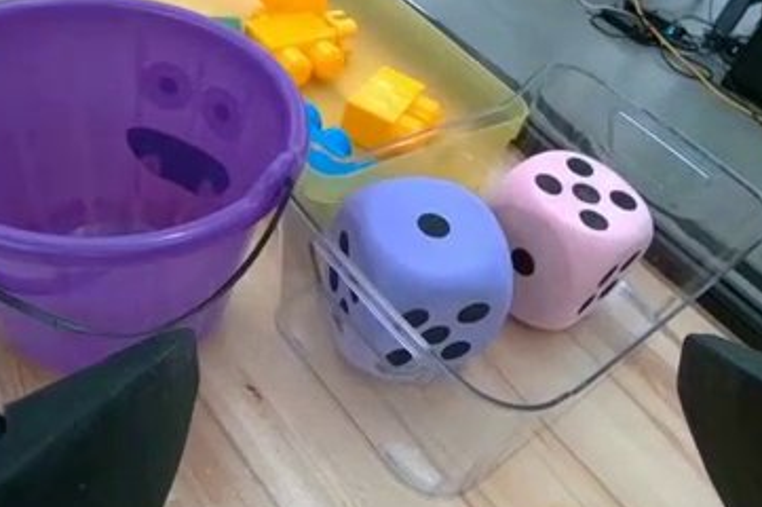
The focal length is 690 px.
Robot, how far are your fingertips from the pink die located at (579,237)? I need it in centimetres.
28.2 cm
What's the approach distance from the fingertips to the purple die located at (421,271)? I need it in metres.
0.201 m
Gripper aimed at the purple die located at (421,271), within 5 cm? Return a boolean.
false
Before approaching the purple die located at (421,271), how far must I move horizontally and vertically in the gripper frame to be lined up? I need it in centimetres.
right by 0.9 cm and down by 7.0 cm
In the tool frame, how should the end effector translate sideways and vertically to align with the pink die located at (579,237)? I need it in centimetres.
right by 9.8 cm and down by 7.3 cm
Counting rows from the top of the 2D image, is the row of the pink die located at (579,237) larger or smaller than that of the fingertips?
smaller
